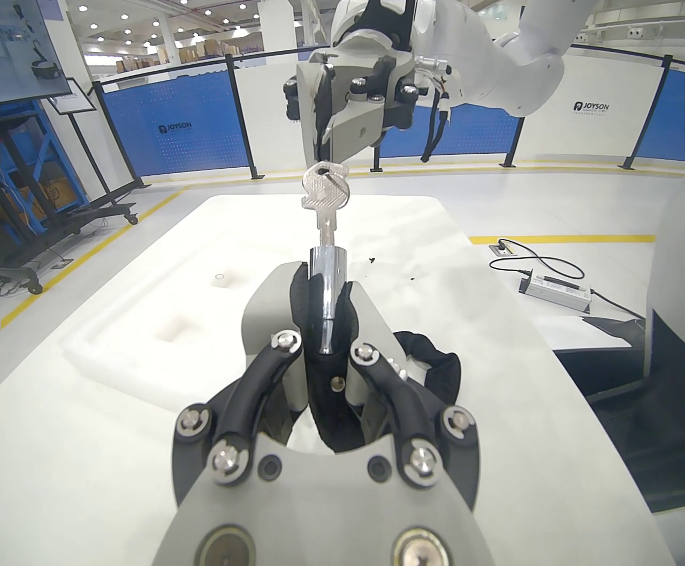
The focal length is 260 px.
* **the silver key seen at (325, 195) depth (m):** 0.127
* **the spot at (127, 110) depth (from camera) (m):** 2.657
* **distance camera to the spot at (269, 244) (m):** 0.407
* **camera range gap the spot at (580, 199) over the spot at (202, 464) (m):** 1.980
* **range the silver key seen at (325, 195) to the spot at (202, 464) (m):** 0.115
* **range to the spot at (83, 246) (m):** 1.982
